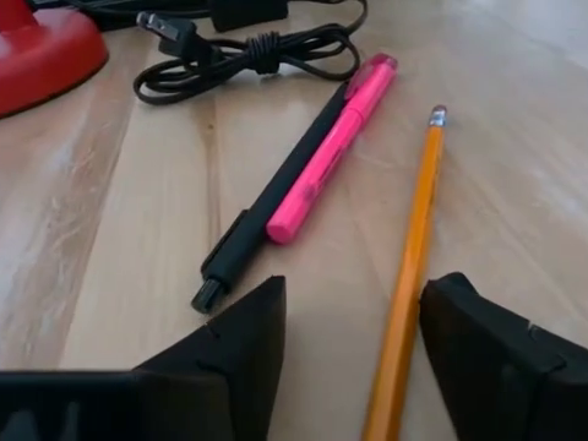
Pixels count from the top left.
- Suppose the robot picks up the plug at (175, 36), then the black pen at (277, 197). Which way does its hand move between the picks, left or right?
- right
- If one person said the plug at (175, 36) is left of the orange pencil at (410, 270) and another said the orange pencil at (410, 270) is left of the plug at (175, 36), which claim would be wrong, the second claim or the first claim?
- the second claim
